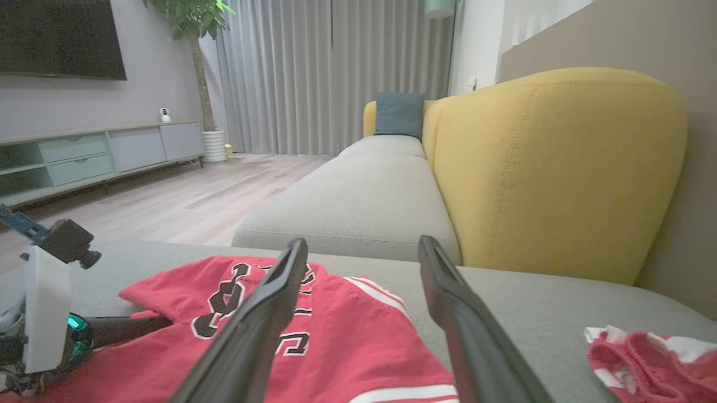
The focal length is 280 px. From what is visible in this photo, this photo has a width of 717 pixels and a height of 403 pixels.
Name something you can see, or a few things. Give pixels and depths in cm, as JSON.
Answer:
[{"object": "garment", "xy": [336, 347], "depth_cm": 23.0}, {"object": "yellow backrest", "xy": [559, 167], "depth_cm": 44.5}]

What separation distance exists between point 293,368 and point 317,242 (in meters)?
0.413

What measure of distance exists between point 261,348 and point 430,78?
12.462 feet

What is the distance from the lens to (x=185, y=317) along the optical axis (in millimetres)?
279

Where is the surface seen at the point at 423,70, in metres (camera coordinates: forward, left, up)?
(3.281, -0.773, 1.850)

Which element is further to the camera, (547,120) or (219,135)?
(219,135)

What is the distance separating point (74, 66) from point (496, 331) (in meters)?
3.093

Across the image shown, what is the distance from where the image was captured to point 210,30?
2892 millimetres

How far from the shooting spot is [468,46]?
2270 mm

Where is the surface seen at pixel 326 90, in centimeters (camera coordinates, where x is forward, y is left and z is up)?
(354.2, 41.0, 172.9)

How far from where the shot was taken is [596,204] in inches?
17.83

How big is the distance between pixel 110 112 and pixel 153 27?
1.031m

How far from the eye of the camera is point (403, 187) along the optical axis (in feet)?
2.960

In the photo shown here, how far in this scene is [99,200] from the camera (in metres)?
1.996

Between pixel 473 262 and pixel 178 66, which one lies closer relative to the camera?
pixel 473 262

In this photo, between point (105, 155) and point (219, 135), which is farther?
point (219, 135)

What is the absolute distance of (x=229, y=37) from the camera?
345.5 cm

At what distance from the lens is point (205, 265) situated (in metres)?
0.350
